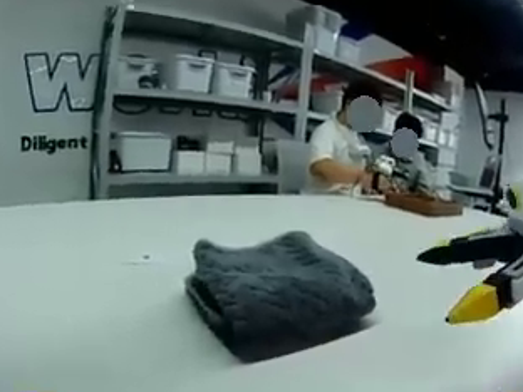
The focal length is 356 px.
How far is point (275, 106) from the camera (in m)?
2.577
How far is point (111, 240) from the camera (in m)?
0.647
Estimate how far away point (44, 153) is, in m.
2.170
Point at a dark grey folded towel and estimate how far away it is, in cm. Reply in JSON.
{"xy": [280, 288], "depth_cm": 36.4}
